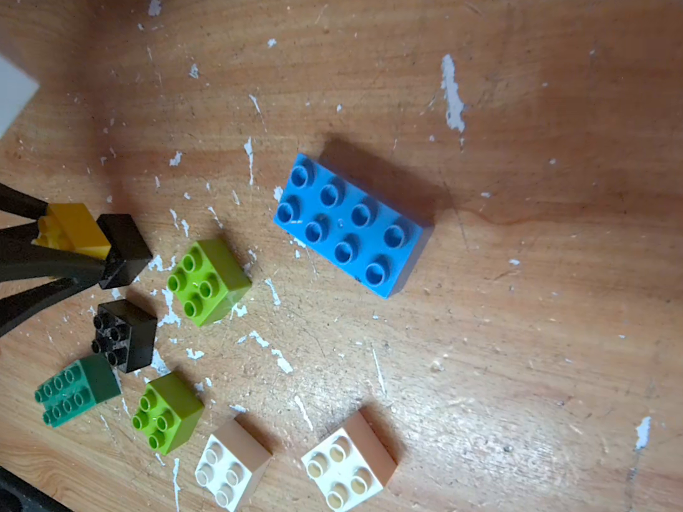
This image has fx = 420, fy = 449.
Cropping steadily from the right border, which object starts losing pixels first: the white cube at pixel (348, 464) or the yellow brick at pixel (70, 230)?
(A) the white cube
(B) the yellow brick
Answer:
(A)
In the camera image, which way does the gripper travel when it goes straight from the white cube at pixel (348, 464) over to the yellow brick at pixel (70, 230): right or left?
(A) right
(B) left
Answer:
(B)
